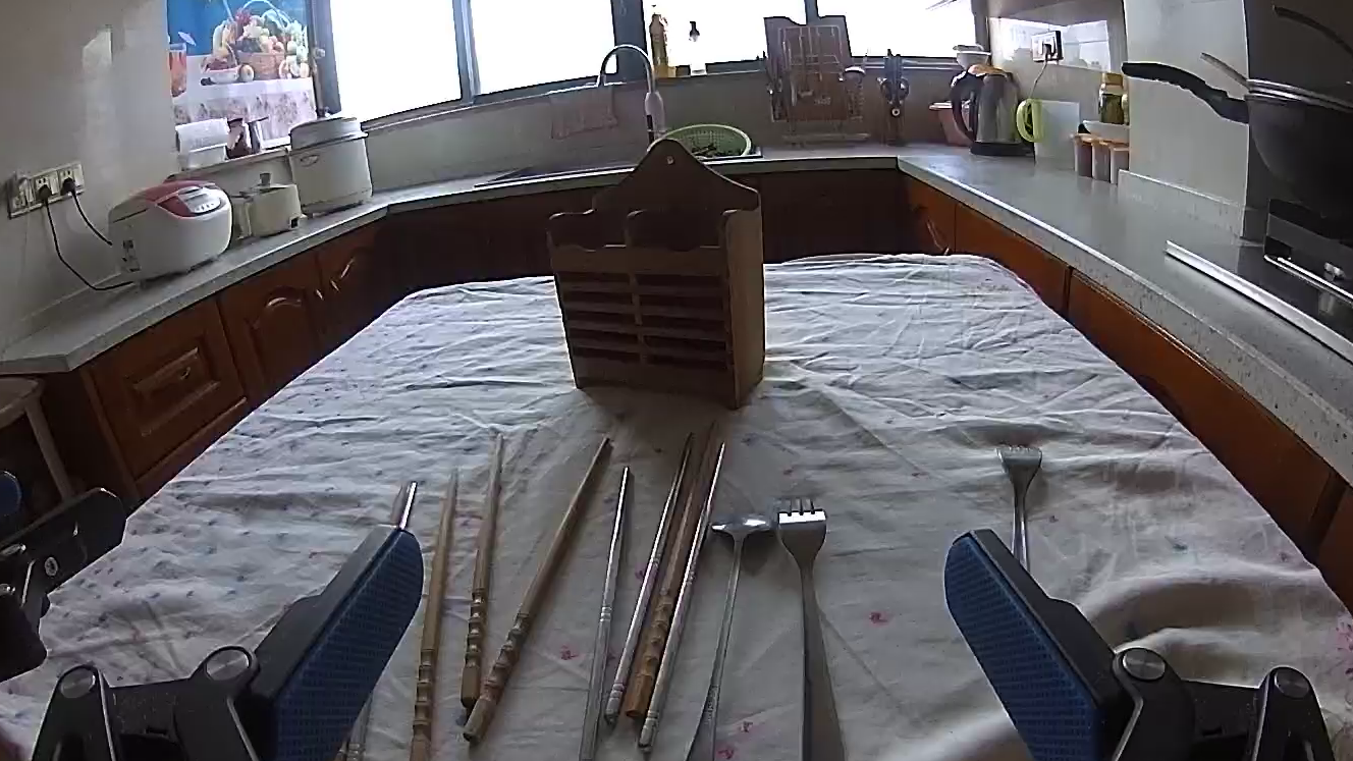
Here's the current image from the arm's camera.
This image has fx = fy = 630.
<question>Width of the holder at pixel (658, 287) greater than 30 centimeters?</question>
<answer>no</answer>
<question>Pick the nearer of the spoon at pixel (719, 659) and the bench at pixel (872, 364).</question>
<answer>The spoon sits closer.</answer>
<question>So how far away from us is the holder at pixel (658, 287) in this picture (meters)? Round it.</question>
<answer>Approximately 0.44 meters.</answer>
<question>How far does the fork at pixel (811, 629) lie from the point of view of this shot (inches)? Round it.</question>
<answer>10 inches, roughly.</answer>
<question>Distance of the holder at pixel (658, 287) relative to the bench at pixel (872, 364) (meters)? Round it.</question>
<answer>They're about 0.19 meters apart.</answer>
